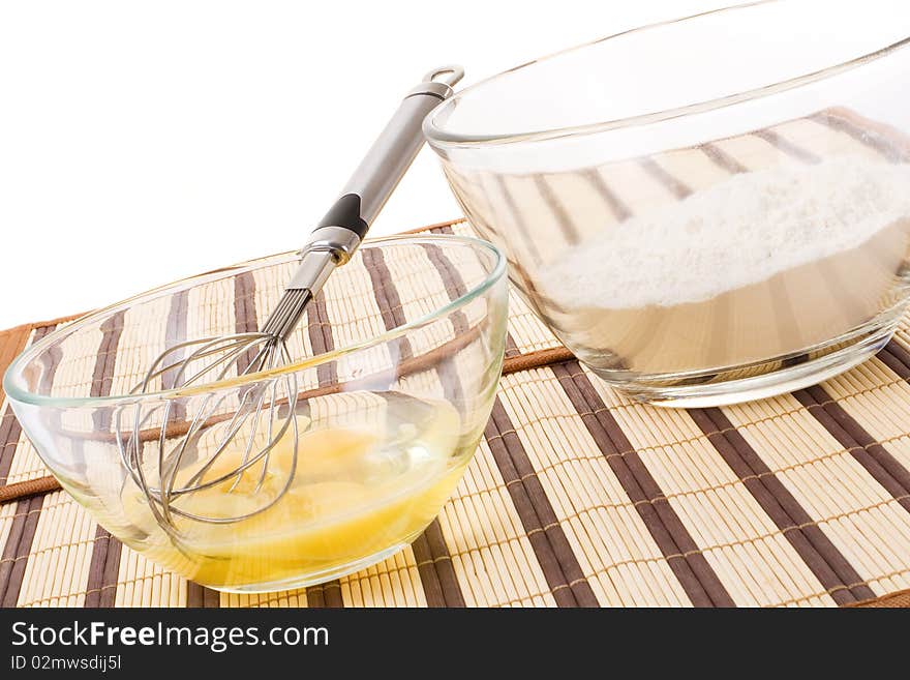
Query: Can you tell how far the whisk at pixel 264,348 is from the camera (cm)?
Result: About 69.2cm.
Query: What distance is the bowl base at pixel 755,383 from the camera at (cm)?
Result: About 72.9cm.
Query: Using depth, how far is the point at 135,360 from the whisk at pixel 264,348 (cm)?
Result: About 9.2cm.
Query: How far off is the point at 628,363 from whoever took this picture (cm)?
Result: About 72.8cm.
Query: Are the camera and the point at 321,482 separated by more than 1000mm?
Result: No.
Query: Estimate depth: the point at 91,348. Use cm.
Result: About 73.5cm.
